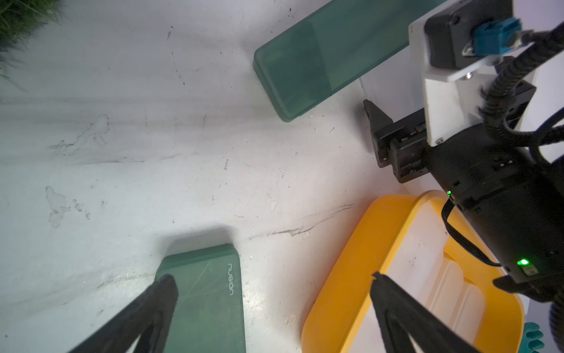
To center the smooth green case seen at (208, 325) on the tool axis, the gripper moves 6.0 centimetres left and 9.9 centimetres down.
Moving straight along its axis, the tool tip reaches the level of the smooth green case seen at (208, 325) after 3.5 centimetres.
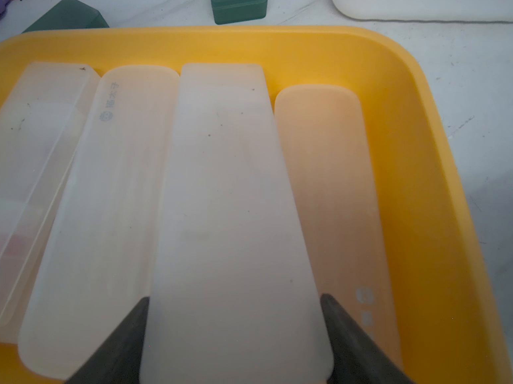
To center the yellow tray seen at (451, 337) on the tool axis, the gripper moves 11.0 centimetres right and 3.0 centimetres down.
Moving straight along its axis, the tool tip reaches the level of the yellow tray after 0.7 centimetres.
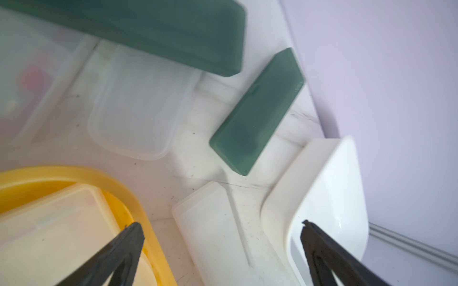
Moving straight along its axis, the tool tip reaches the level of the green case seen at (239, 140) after 13.2 centimetres.
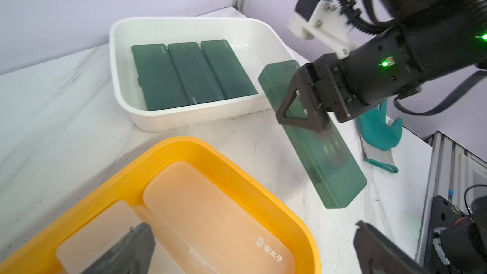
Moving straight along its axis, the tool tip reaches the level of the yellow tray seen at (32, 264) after 5.0 centimetres.
